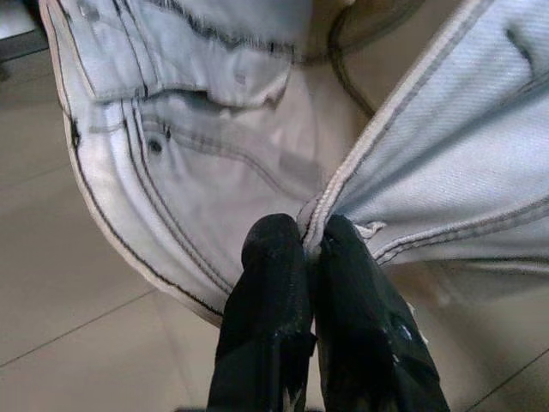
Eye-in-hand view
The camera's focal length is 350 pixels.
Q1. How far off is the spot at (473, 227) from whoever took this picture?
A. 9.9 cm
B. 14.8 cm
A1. A.

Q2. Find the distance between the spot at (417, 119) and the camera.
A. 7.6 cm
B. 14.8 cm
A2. A.

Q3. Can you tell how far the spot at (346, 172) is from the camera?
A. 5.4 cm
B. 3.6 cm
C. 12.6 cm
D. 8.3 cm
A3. D.

